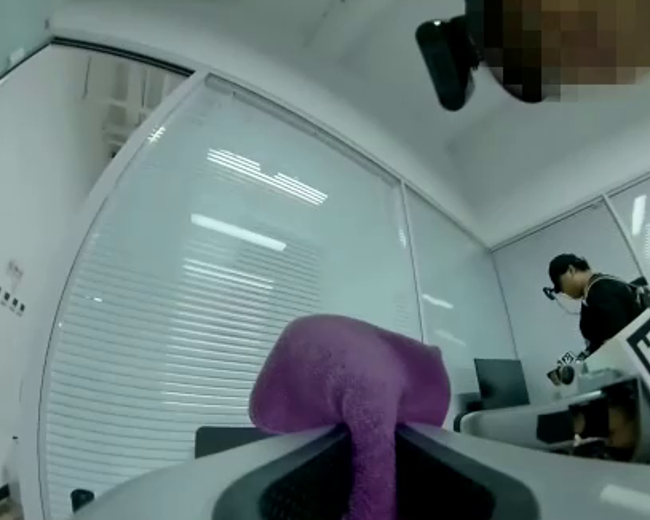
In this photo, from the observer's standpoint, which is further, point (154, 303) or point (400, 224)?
point (400, 224)

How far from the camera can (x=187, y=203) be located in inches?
28.86

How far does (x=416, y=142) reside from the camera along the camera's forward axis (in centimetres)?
202.3

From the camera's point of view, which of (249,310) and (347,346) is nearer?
(347,346)

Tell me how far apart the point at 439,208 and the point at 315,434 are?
1896 mm

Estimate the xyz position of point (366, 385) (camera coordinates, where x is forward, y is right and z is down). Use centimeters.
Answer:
(9.3, 1.7, 5.4)

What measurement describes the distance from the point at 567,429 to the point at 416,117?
2.951 m

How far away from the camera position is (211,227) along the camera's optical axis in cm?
74.2

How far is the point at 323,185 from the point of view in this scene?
112.0cm

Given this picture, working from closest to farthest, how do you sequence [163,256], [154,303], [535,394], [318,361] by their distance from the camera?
[318,361] → [154,303] → [163,256] → [535,394]

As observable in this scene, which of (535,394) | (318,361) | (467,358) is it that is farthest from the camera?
(535,394)

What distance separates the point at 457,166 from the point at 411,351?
3.023m

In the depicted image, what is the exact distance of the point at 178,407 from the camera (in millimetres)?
473

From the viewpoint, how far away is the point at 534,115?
1.836m

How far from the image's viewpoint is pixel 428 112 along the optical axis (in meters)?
2.368

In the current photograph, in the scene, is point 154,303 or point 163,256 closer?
point 154,303

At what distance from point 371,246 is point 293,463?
108.5 cm

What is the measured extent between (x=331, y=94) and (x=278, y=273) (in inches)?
56.13

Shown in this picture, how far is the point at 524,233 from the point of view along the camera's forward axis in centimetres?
176.8

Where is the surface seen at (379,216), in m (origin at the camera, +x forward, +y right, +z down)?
(1.265, 0.280, -0.238)

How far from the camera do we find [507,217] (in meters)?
1.932

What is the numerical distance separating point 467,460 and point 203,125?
3.835 feet

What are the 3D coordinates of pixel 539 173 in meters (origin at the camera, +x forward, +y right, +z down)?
(1.724, 1.924, -0.929)
